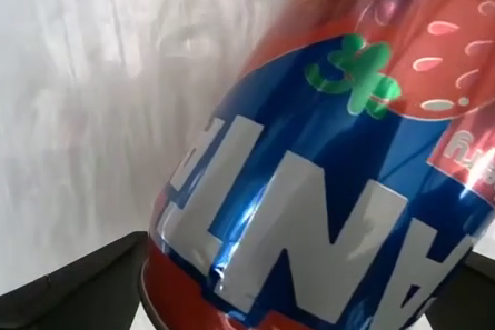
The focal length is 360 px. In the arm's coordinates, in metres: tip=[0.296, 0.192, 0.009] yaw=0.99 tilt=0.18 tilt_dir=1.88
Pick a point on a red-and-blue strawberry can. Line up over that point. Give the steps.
Red-and-blue strawberry can: pixel (327, 203)
Spot straight below the gripper: (274, 246)
Gap right in the picture ≈ 0.001 m
Gap up in the picture ≈ 0.024 m
Picture right, in the arm's axes = (cos(yaw), sin(yaw)) = (cos(0.99), sin(0.99)) = (0.549, 0.836)
Picture up, in the arm's axes = (-sin(yaw), cos(yaw)) = (-0.836, 0.549)
Move = gap right × picture right + gap up × picture up = 0.001 × (0.549, 0.836) + 0.024 × (-0.836, 0.549) = (-0.020, 0.014) m
Target = tip + move = (0.296, 0.192) + (-0.020, 0.014) = (0.276, 0.206) m
Length of the move = √((-0.020)² + 0.014²) = 0.024 m
Already lined up (within 0.02 m)? 0.024 ≥ 0.02, so no
